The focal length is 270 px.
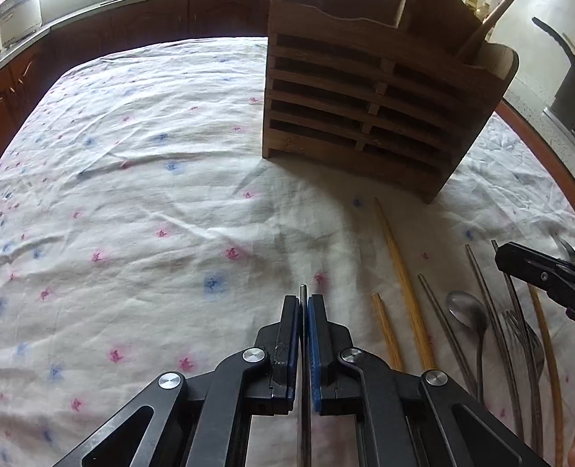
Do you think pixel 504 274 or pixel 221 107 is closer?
pixel 504 274

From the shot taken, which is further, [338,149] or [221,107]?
[221,107]

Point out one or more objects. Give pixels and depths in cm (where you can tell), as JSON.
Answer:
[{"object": "thin metal chopstick", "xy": [302, 290]}, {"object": "wooden handle", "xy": [504, 9]}, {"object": "spoon", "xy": [467, 307], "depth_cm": 14.6}, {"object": "fork", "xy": [537, 353]}, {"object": "slatted wooden utensil holder", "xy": [370, 97], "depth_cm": 14.4}, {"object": "wrinkled floral tablecloth", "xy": [135, 173], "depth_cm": 17.7}]

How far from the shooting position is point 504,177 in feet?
0.793

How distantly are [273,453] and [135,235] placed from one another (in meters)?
0.142

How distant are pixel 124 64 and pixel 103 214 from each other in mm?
302

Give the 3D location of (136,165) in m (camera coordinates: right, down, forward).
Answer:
(-0.115, -0.052, 0.182)

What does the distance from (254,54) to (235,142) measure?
21.1 centimetres

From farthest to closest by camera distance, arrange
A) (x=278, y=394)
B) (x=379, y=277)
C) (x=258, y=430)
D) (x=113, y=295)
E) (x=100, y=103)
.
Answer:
1. (x=100, y=103)
2. (x=379, y=277)
3. (x=113, y=295)
4. (x=258, y=430)
5. (x=278, y=394)

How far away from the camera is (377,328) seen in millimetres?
135

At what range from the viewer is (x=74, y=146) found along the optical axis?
0.622ft

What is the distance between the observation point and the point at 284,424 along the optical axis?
0.341 ft

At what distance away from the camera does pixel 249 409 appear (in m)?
0.062

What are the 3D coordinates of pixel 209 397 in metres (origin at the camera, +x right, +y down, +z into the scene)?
(-0.020, 0.040, 0.057)

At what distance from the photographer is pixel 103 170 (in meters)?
0.176

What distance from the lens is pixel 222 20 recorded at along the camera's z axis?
0.908 metres

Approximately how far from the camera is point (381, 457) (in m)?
0.038

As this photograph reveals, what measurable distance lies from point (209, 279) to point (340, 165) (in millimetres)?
122
